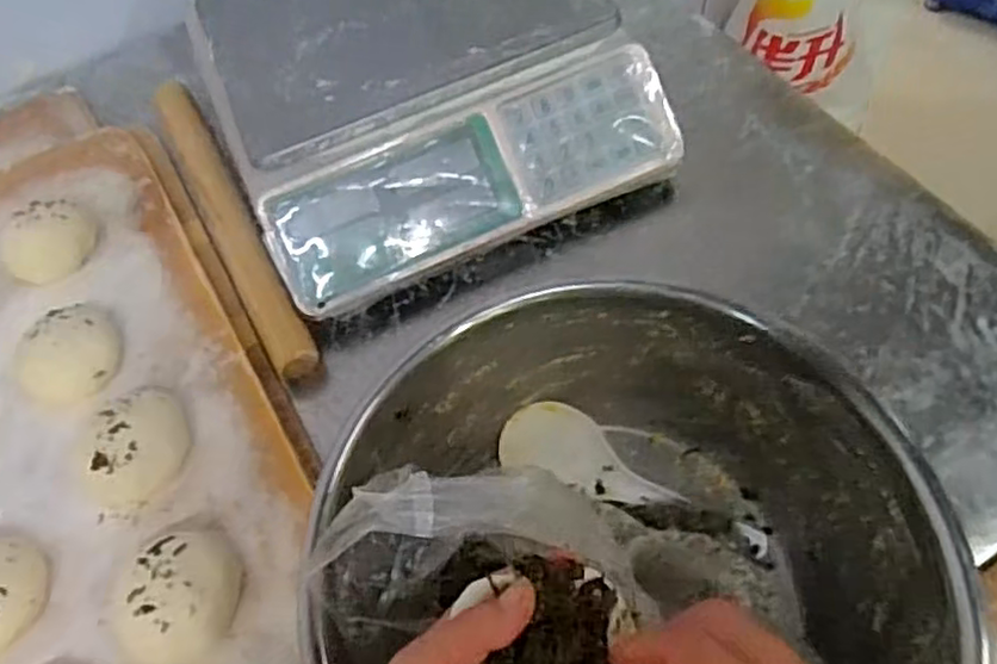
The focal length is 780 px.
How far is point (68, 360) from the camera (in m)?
0.539
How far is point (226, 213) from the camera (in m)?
0.635
